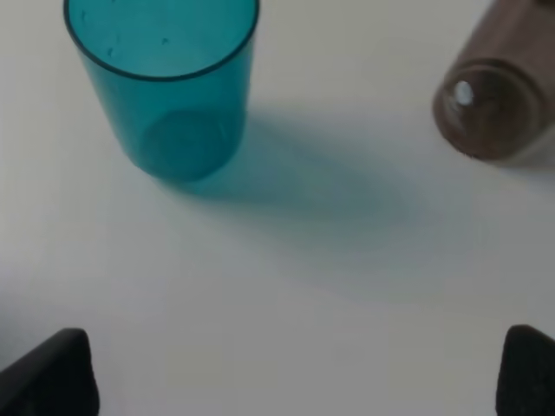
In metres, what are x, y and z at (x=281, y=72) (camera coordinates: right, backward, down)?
(0.001, -0.298, -0.077)

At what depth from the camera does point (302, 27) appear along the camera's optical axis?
311 mm

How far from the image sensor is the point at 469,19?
12.77 inches

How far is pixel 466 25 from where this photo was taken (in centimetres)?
32.3

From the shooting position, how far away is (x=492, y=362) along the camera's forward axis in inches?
9.81

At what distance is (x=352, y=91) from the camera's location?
29.7 cm

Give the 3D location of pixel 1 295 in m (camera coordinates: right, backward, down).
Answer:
(-0.129, -0.247, 0.040)

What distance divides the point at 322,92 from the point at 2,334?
20.0cm

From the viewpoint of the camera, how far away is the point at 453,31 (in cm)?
32.0

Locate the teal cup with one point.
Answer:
(166, 87)

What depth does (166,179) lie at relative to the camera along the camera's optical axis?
0.27 meters

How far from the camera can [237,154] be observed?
28.0 centimetres
